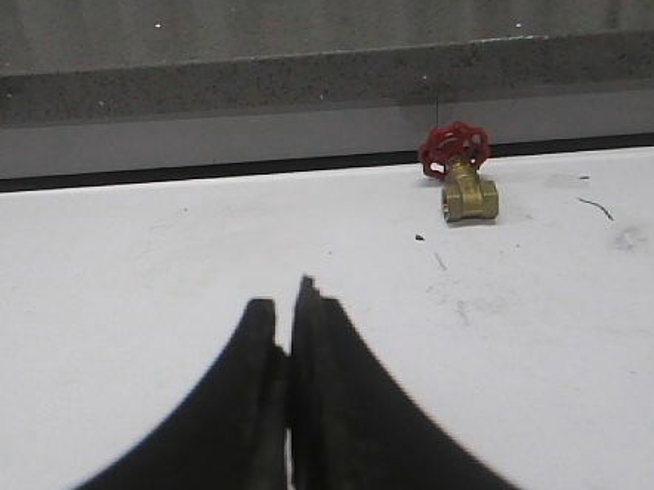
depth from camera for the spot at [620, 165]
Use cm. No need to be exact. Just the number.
55
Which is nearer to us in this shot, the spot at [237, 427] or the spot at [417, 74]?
spot at [237, 427]
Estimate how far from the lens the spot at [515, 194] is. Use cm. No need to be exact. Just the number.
52
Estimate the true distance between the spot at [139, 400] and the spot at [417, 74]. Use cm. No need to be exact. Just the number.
31
